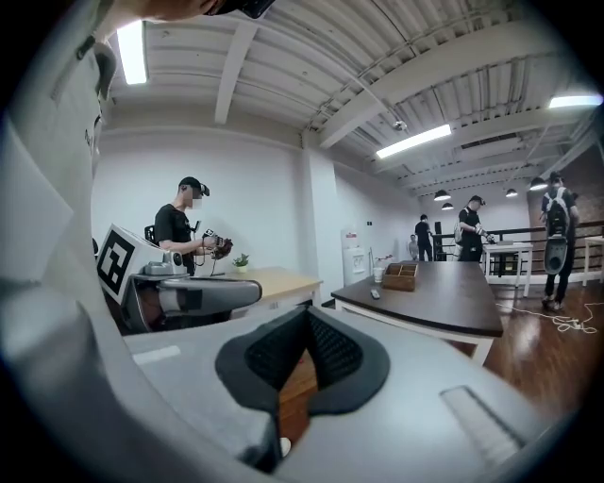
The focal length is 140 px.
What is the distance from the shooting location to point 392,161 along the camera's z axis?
260.6cm

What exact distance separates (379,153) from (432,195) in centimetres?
451.2

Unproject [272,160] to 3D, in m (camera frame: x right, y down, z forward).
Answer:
(-0.450, -1.087, 1.848)

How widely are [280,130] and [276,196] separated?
1.045 metres

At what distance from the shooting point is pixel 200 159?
1.350 metres

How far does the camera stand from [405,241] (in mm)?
3942

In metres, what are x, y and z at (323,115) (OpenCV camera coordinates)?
(0.279, -1.790, 1.701)

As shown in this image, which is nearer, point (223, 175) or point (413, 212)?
point (223, 175)

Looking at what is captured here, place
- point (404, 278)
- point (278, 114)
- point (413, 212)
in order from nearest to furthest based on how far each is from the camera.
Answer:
point (404, 278), point (278, 114), point (413, 212)

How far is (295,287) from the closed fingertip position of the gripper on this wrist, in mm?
890

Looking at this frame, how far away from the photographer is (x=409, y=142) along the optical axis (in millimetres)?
1477

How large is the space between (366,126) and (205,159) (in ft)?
8.031

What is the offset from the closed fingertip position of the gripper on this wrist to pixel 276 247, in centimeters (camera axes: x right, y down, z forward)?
(-35.5, 8.1, 176.7)

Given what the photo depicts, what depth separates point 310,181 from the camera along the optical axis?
194.4 cm

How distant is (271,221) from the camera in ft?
6.028

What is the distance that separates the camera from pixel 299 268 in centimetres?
205.2

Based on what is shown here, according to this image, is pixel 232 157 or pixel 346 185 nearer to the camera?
pixel 232 157

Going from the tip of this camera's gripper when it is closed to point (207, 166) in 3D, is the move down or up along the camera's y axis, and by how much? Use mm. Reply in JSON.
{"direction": "up", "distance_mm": 900}

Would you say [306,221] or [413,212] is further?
[413,212]

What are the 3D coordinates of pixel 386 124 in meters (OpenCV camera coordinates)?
(1.342, -1.855, 1.762)

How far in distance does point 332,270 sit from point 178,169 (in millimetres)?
2410

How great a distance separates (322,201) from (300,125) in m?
1.287

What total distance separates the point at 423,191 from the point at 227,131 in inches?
238.68

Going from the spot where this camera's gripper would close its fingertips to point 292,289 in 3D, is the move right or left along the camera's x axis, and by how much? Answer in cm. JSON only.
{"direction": "left", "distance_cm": 7.3}

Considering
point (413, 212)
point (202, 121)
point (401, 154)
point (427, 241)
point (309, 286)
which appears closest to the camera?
point (309, 286)

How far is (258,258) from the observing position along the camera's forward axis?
5.687 ft

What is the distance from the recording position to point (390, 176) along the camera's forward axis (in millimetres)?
3635
